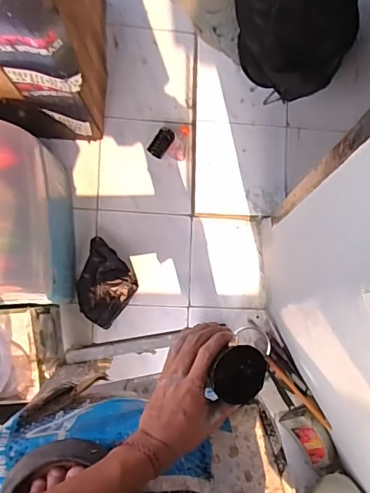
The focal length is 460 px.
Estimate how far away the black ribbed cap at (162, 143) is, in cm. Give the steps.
Opposite edges: (171, 129), (152, 156)
True size ≈ 11.0 cm
Size in the image = √((171 − 152)² + (156 − 129)²) = 33 px
Depth = focal length × true size / size in the image = 460 × 11.0 / 33 = 153.3 cm
